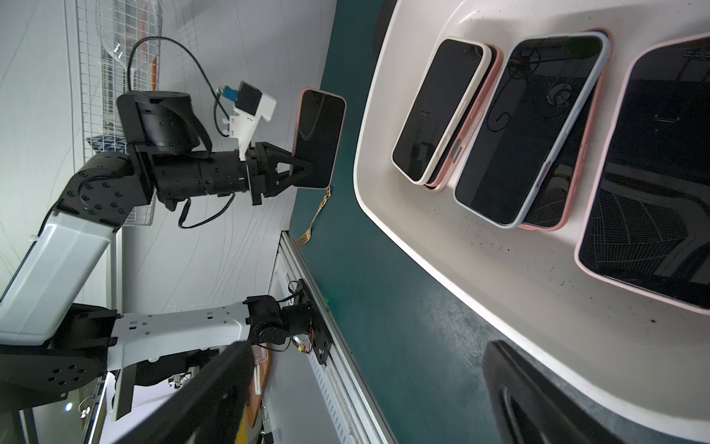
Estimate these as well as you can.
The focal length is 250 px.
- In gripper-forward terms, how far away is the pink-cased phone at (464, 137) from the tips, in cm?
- approx. 21.9 cm
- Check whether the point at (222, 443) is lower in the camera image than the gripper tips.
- yes
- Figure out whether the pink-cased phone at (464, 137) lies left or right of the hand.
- right
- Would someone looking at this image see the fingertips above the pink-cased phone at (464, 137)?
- no
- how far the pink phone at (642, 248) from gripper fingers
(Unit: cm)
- approx. 19.4 cm
